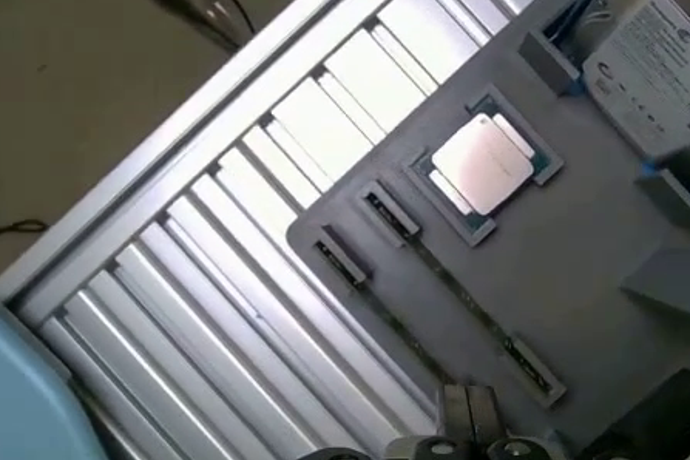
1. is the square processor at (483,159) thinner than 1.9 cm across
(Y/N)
N.
